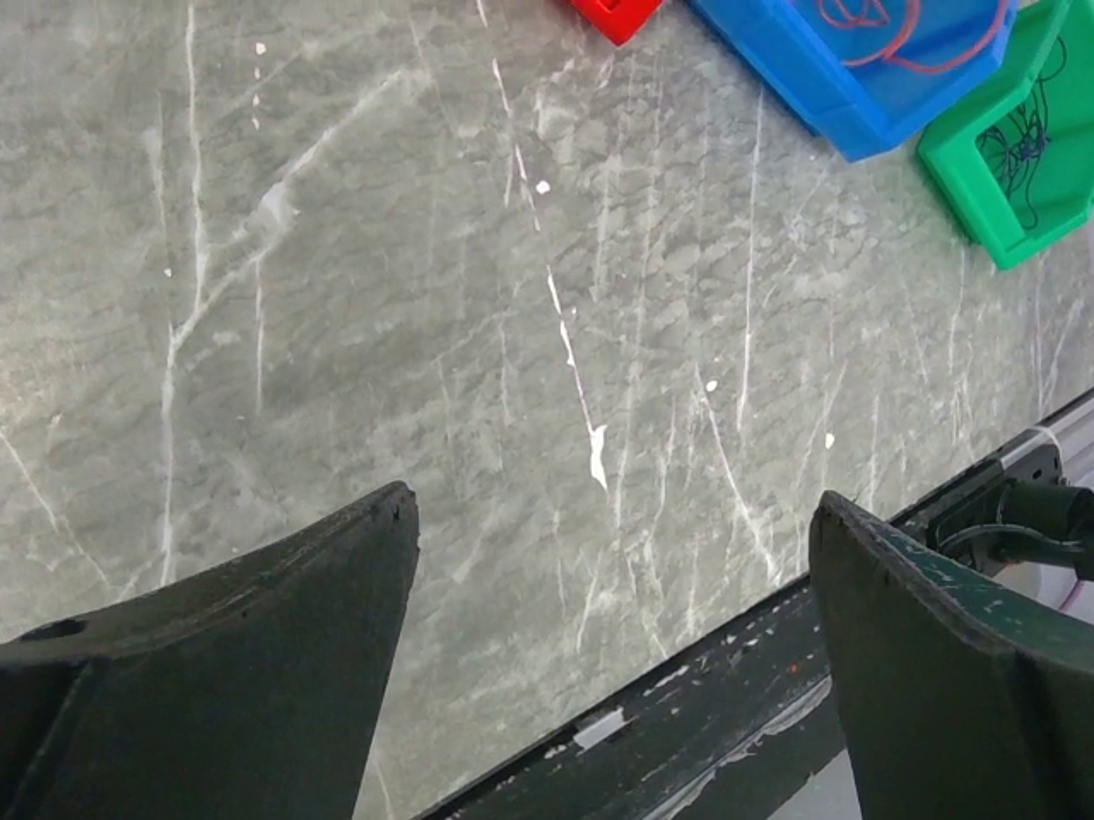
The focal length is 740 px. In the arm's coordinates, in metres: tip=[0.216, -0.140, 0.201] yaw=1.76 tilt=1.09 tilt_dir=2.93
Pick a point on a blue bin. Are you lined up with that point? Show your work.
Blue bin: at (865, 103)
Where the gripper would land if lowered vertically: (350, 479)
Offset right in the picture ≈ 0.255 m
Offset up in the picture ≈ 0.212 m
Picture right, in the arm's axes = (cos(yaw), sin(yaw)) = (cos(1.76), sin(1.76)) = (-0.188, 0.982)
Picture up, in the arm's axes = (-sin(yaw), cos(yaw)) = (-0.982, -0.188)
Move = offset right * picture right + offset up * picture up = 0.255 * (-0.188, 0.982) + 0.212 * (-0.982, -0.188) = (-0.256, 0.211) m
Goal = tip + move = (0.216, -0.140) + (-0.256, 0.211) = (-0.040, 0.071) m
Distance to move = sqrt((-0.256)^2 + 0.211^2) = 0.332 m
Lined up (within 0.02 m)? 0.332 >= 0.02, so no
